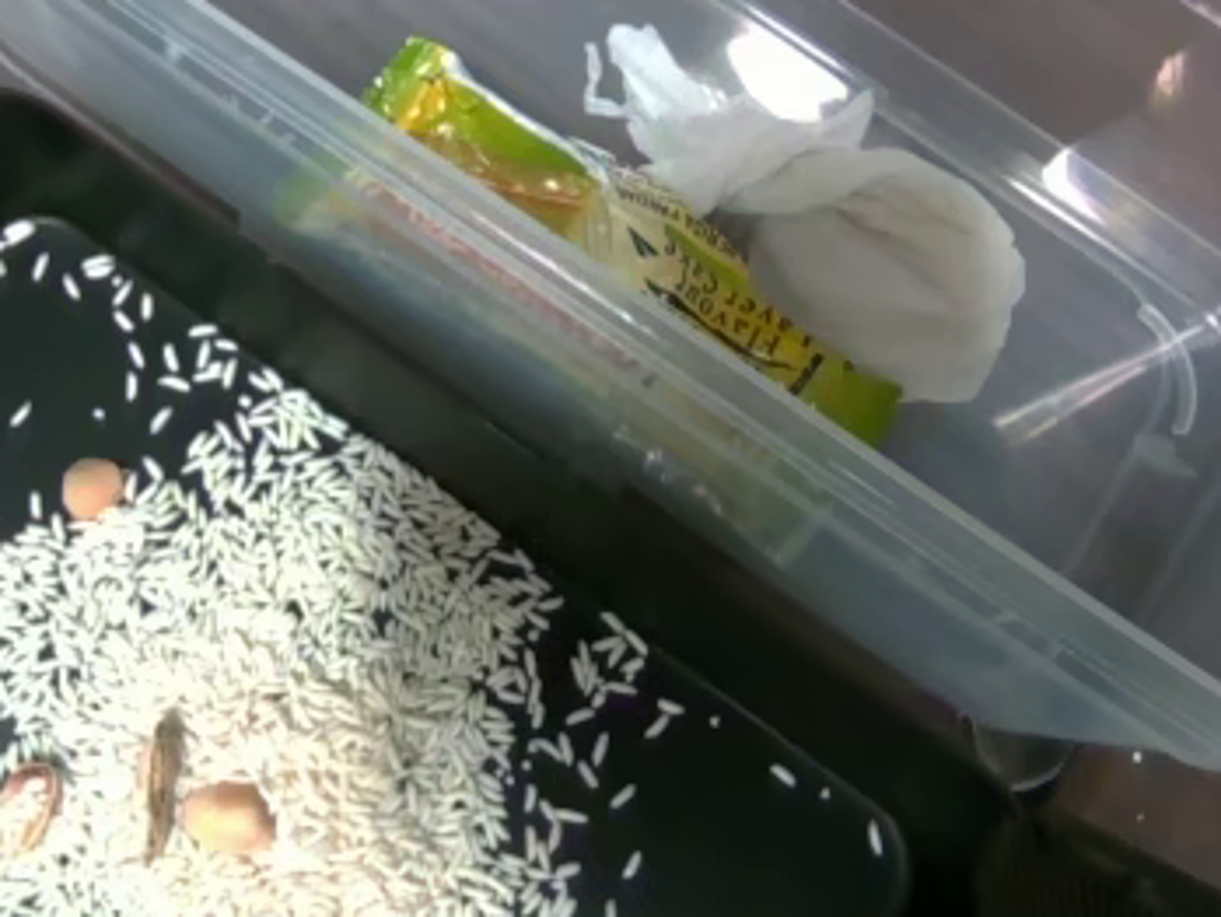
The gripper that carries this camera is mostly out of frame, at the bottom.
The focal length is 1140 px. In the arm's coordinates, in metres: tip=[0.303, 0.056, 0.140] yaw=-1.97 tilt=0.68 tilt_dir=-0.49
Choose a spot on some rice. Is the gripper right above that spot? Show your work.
Rice: at (267, 757)
Spot straight below the gripper: (389, 793)
Gap right in the image ≈ -0.026 m
Gap up in the image ≈ 0.007 m
Image right, in the arm's axes = (cos(yaw), sin(yaw)) = (cos(-1.97), sin(-1.97)) = (-0.389, -0.921)
Image up, in the arm's axes = (-sin(yaw), cos(yaw)) = (0.921, -0.389)
Move = gap right * image right + gap up * image up = -0.026 * (-0.389, -0.921) + 0.007 * (0.921, -0.389) = (0.017, 0.021) m
Goal = tip + move = (0.303, 0.056) + (0.017, 0.021) = (0.320, 0.077) m
Length of the move = sqrt(0.017^2 + 0.021^2) = 0.027 m
Lined up (within 0.02 m)? 0.027 >= 0.02, so no
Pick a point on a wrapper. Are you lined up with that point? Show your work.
Wrapper: at (617, 211)
Spot straight below the gripper: (389, 793)
Gap right in the image ≈ 0.046 m
Gap up in the image ≈ 0.123 m
Image right, in the arm's axes = (cos(yaw), sin(yaw)) = (cos(-1.97), sin(-1.97)) = (-0.389, -0.921)
Image up, in the arm's axes = (-sin(yaw), cos(yaw)) = (0.921, -0.389)
Move = gap right * image right + gap up * image up = 0.046 * (-0.389, -0.921) + 0.123 * (0.921, -0.389) = (0.095, -0.090) m
Goal = tip + move = (0.303, 0.056) + (0.095, -0.090) = (0.398, -0.034) m
Length of the move = sqrt(0.095^2 + (-0.090)^2) = 0.131 m
Lined up (within 0.02 m)? 0.131 >= 0.02, so no
